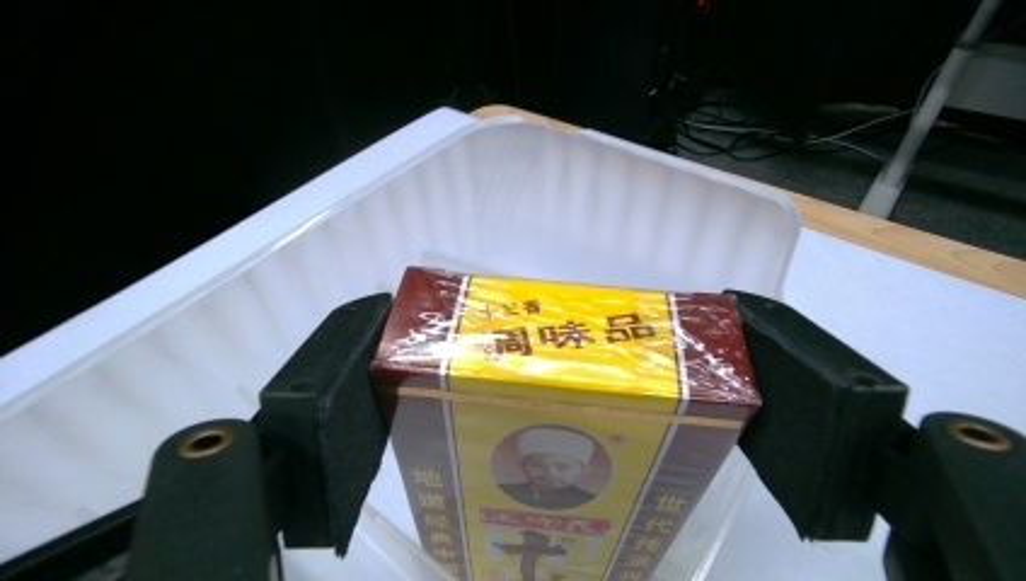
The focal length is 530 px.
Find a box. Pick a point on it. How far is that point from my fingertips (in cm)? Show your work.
Where the fingertips would meet: at (553, 320), depth ≈ 11.2 cm
Box: at (567, 390), depth ≈ 7.2 cm
Ahead = object depth - fingertip depth = 7.2 - 11.2 = -4.0 cm
Right of the fingertips ≈ -0.1 cm
Down from the fingertips ≈ 0.7 cm
Straight-line distance = √(ahead² + right² + down²) = √((-4.0)² + (-0.1)² + 0.7²) = 4.1 cm
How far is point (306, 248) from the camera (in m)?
0.174
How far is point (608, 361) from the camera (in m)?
0.073
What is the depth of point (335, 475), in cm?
6.7
